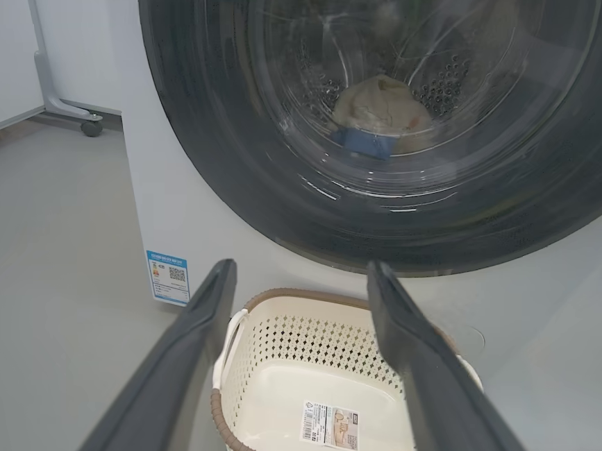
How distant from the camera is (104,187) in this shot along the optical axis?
0.843 metres

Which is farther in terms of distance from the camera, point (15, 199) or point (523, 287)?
point (15, 199)

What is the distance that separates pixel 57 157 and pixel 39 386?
709mm

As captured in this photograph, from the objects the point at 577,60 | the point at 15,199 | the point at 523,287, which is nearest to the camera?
the point at 577,60

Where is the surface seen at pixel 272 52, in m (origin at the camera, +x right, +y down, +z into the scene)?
(-0.029, -0.176, 0.338)

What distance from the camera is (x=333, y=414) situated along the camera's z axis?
473 millimetres

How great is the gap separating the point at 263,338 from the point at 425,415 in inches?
17.65

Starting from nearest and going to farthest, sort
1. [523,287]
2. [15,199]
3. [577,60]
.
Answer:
[577,60]
[523,287]
[15,199]

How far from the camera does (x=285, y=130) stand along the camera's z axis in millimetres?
367

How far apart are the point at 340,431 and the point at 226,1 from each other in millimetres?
522

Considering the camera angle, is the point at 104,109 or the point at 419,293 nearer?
the point at 419,293

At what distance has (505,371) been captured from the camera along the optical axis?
22.62 inches

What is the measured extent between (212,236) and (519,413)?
541 mm

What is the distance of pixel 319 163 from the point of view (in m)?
0.380

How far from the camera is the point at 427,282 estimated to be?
43.7 centimetres

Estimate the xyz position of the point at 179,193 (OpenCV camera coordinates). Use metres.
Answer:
(-0.153, -0.039, 0.423)

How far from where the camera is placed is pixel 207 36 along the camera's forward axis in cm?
30.3

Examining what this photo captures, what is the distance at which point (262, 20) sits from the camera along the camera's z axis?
31.3cm

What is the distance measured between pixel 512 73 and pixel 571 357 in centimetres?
57.4

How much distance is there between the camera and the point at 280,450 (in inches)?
16.85

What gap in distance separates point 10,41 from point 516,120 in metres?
1.163

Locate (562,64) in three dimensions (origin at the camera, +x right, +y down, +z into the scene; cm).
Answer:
(23.0, -14.2, 28.8)

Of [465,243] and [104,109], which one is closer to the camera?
[465,243]
